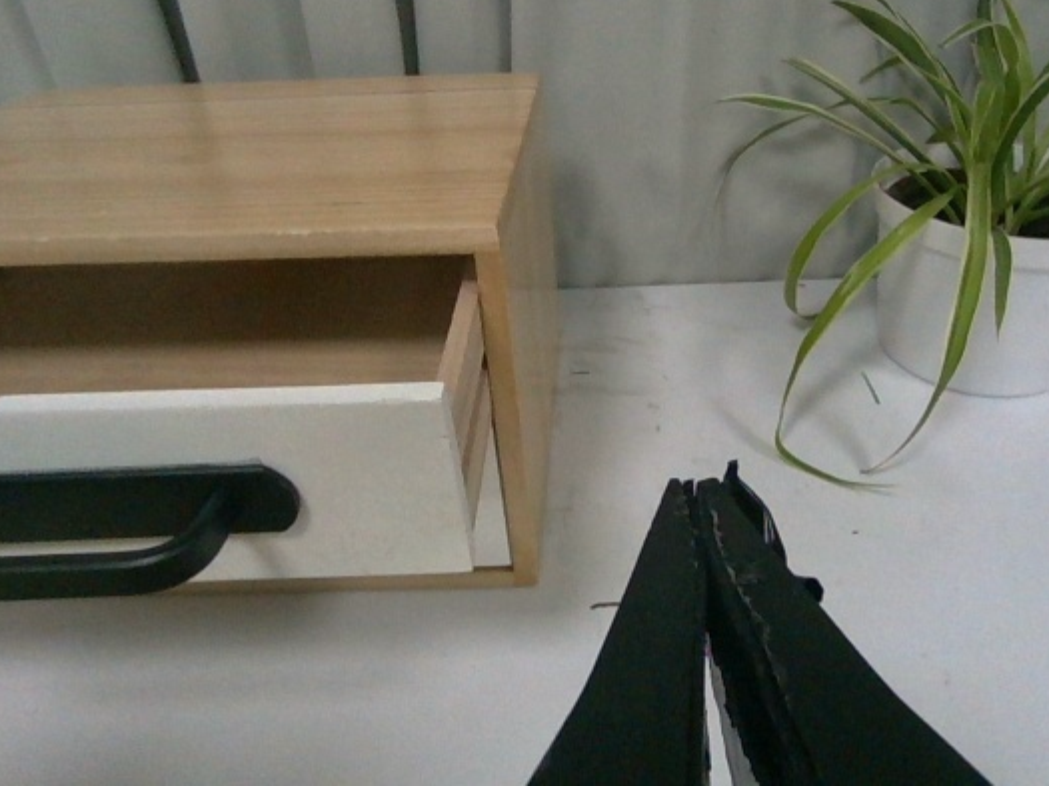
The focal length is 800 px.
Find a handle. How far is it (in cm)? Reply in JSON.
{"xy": [106, 527], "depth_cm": 26.3}
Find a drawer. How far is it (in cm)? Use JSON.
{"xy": [338, 457], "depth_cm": 25.3}
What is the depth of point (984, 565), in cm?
43.7
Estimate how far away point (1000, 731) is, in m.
0.355
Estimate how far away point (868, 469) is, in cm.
50.6
